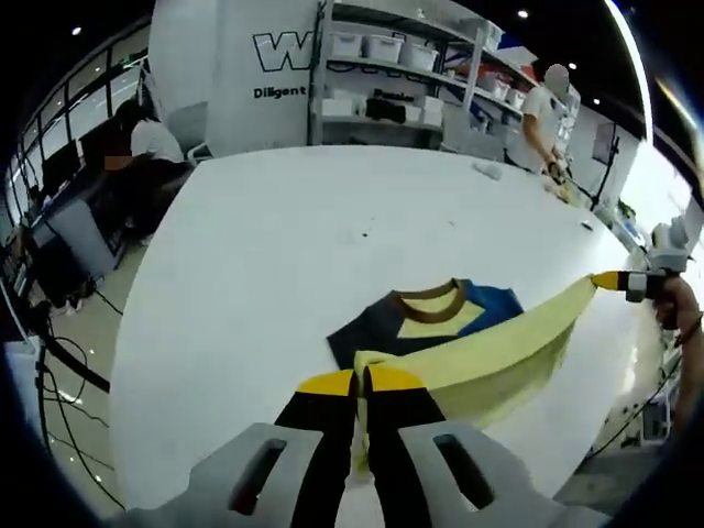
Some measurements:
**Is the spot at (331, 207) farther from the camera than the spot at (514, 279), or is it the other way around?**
The spot at (331, 207)

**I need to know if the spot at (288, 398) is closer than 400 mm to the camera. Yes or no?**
Yes

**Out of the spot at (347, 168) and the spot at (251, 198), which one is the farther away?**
The spot at (347, 168)

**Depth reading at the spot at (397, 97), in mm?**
Roughly 2182 mm

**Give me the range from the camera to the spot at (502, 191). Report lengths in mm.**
Roughly 765 mm

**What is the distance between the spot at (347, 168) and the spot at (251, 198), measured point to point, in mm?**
Roughly 316 mm

